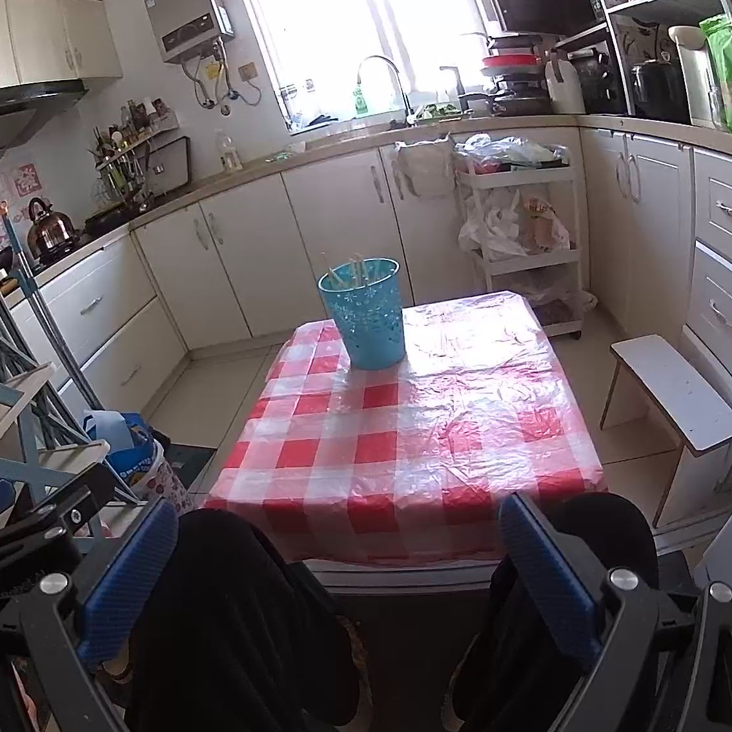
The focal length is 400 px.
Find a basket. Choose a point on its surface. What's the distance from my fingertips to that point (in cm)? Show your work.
Where the fingertips would meet: at (342, 497), depth ≈ 12.9 cm
Basket: at (366, 312), depth ≈ 61.2 cm
Forward = object depth - fingertip depth = 61.2 - 12.9 = 48.3 cm
Right of the fingertips ≈ 4.2 cm
Down from the fingertips ≈ -15.4 cm
Straight-line distance = √(forward² + right² + down²) = √(48.3² + 4.2² + (-15.4)²) = 50.9 cm
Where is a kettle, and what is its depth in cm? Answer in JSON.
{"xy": [51, 237], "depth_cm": 132.9}
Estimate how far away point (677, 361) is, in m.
0.67
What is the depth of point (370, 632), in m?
0.70
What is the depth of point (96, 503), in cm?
13.9
